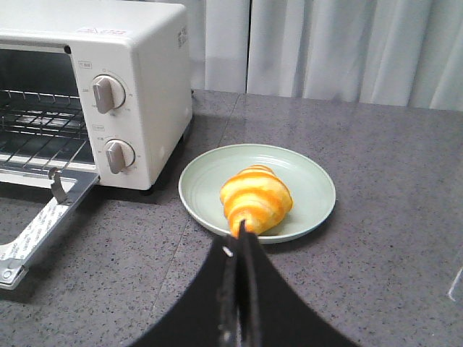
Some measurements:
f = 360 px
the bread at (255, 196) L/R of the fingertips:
right
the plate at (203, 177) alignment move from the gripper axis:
left by 4.1 cm and down by 11.5 cm
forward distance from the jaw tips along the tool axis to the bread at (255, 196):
24.4 cm
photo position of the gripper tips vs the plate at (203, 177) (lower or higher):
lower
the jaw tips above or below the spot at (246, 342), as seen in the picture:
above
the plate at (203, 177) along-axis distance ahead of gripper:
35.1 cm
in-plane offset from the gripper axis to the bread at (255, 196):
right by 2.2 cm and down by 9.3 cm
